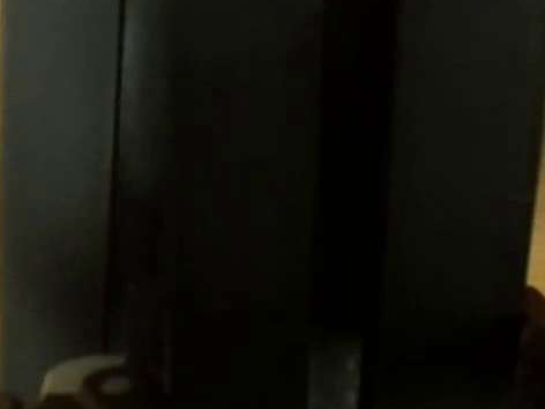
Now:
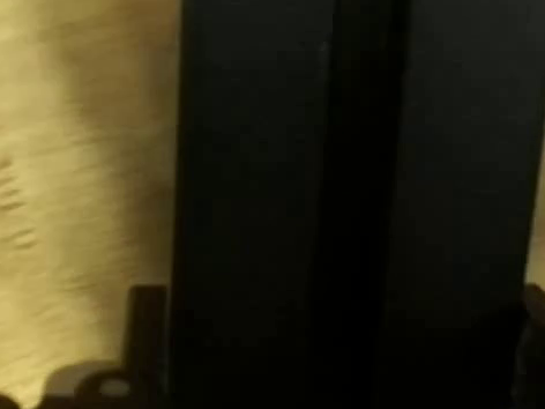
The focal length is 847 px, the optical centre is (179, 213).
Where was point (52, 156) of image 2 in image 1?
out of view
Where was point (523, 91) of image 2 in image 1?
moved
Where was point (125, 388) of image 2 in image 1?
on the gripper
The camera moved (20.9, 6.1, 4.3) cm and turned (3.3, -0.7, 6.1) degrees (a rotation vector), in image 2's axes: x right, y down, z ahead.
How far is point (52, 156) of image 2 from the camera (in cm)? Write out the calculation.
Same point in image 1: out of view, so can't triangulate
Depth by eye: about 19.1 cm
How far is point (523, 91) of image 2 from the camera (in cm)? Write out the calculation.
Same point in image 1: it moved, so can't triangulate
Depth by eye: about 13.9 cm
